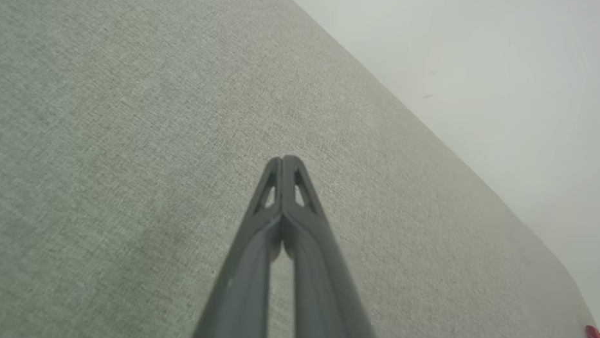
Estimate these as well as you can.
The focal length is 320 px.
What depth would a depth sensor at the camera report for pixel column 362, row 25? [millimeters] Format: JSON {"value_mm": 586}
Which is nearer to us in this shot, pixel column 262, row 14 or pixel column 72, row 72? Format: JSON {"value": "pixel column 72, row 72"}
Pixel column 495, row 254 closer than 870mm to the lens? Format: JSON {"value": true}
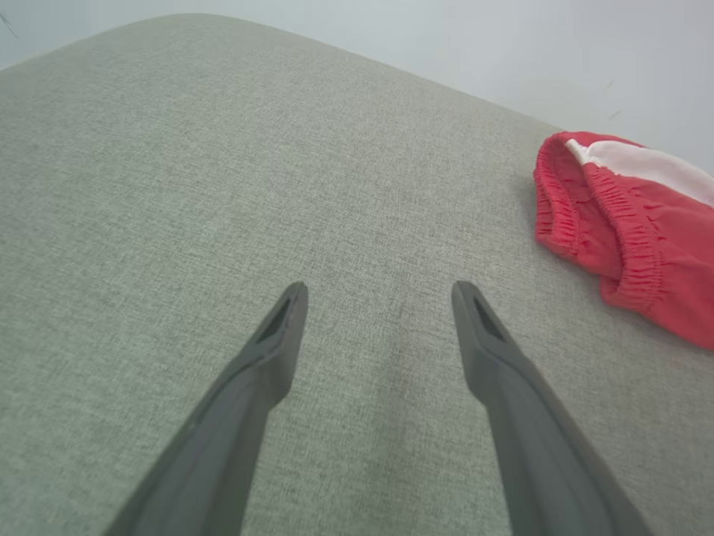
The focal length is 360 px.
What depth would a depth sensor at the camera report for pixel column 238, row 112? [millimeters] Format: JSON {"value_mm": 242}
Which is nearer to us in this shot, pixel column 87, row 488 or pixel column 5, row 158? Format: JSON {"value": "pixel column 87, row 488"}
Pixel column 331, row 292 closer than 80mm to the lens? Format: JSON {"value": false}
